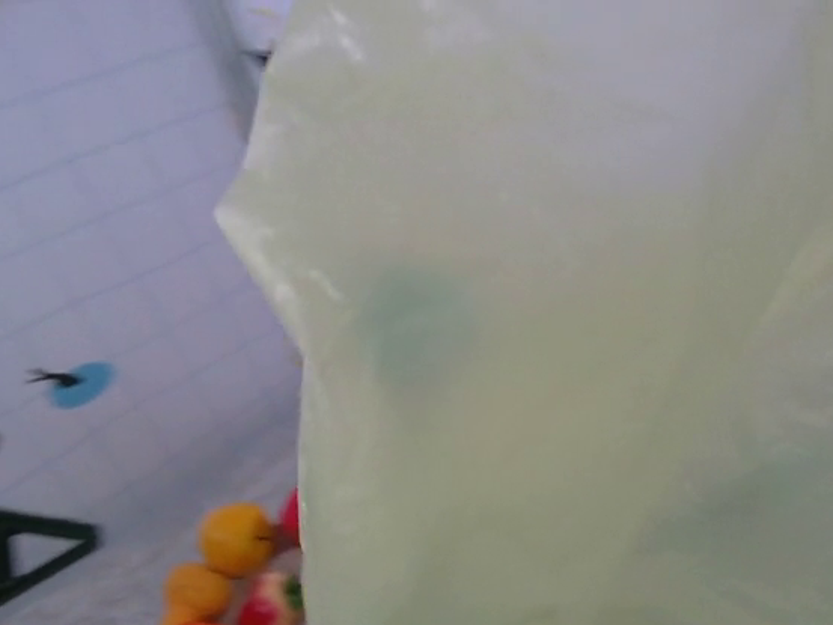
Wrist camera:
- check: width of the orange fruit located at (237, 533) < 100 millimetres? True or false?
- True.
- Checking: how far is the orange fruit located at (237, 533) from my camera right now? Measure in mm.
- About 617 millimetres.
